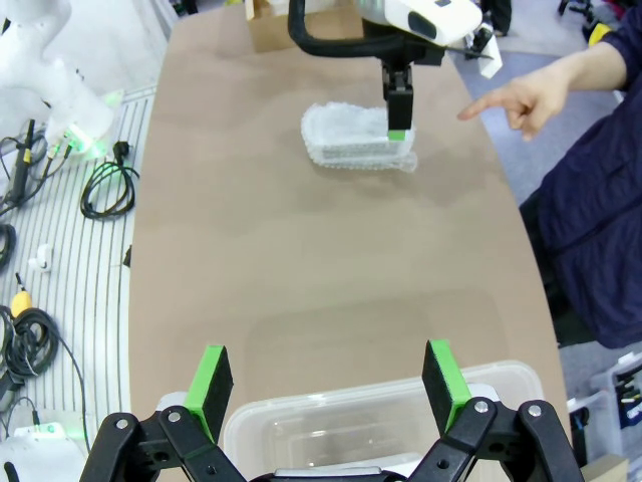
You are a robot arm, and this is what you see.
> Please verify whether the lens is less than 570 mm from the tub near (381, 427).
Yes
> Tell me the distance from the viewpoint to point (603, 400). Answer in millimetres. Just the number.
1043
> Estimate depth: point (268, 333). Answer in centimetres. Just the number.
46.1
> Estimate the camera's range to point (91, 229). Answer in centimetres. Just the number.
69.6
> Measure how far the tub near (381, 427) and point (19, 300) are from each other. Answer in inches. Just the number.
30.9
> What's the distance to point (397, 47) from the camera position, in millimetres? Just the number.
314
